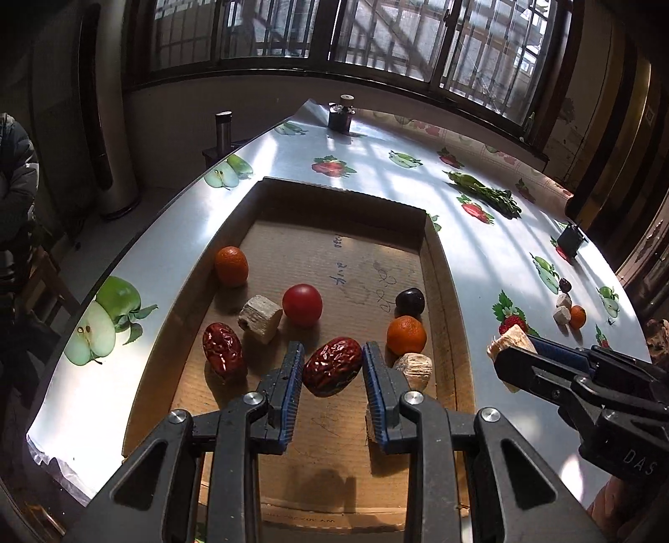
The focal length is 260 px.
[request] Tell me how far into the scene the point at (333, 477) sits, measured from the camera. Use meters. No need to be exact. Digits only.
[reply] 0.13
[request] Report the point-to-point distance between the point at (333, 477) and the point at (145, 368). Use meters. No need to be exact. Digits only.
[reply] 0.13
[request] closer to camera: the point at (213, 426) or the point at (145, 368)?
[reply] point at (213, 426)
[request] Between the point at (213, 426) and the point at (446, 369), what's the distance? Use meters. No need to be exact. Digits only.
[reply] 0.17
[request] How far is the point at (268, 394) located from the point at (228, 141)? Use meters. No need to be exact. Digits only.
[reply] 1.17
